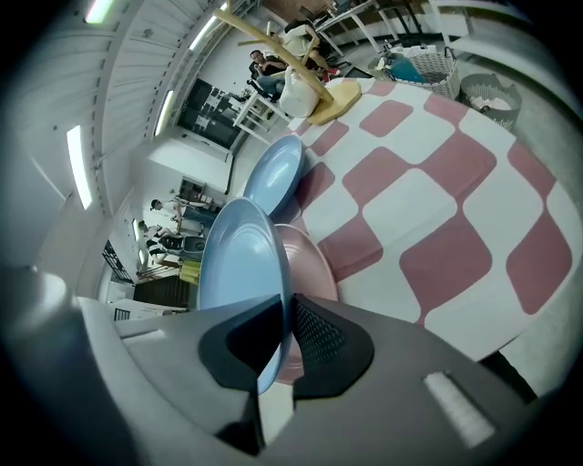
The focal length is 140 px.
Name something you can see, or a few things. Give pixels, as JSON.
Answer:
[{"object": "large blue plate", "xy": [241, 263]}, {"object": "pink plate", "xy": [314, 274]}]

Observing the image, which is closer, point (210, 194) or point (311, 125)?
point (311, 125)

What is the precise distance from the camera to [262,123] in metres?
3.274

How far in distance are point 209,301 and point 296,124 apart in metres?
0.505

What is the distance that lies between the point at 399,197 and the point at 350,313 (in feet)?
0.457

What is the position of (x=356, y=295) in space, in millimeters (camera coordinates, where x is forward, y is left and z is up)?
(143, -73, -78)

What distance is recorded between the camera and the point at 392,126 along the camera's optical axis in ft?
0.499

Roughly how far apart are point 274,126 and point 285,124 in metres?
0.572

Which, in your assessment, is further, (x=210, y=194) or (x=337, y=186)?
(x=210, y=194)

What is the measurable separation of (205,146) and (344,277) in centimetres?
562.8

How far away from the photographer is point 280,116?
8.195ft

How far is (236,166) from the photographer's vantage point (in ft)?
12.886

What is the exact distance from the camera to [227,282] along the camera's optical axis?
7.71 inches

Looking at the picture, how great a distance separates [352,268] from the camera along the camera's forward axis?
15.7 cm

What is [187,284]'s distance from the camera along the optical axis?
13.007 feet

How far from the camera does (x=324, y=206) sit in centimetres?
21.5

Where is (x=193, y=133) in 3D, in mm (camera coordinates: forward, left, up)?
(3816, 3649, 3491)
